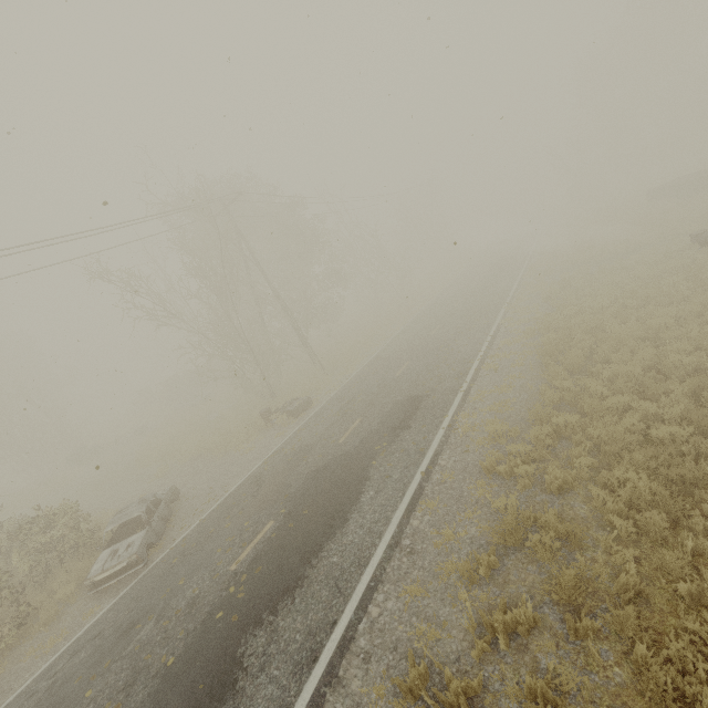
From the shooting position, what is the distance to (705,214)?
19.2 metres

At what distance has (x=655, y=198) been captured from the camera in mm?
27844

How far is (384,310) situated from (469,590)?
30.4 metres

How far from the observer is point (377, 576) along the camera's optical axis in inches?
268

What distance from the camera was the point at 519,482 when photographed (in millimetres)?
7453

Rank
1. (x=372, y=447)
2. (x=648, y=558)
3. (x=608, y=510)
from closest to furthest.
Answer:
(x=648, y=558) < (x=608, y=510) < (x=372, y=447)

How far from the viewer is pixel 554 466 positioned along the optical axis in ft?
23.9

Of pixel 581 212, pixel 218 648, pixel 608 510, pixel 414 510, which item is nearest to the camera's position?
pixel 608 510

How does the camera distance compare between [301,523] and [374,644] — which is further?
[301,523]

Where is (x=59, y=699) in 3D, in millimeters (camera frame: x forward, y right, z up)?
(7066, -5885, -6901)

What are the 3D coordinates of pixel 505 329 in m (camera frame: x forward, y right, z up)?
(16.56, 7.06, 1.16)

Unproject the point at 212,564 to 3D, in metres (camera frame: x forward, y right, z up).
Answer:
(8.96, -3.57, -5.33)

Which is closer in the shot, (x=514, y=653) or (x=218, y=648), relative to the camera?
(x=514, y=653)

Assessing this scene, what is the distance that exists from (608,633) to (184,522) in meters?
12.2

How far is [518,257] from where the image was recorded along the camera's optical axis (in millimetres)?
31312

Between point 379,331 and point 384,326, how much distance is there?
2.60 ft

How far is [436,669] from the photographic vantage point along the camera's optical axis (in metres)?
5.05

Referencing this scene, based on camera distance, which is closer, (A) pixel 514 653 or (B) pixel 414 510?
(A) pixel 514 653

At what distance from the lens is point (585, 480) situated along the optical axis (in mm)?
7027

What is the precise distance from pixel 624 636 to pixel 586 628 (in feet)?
1.42
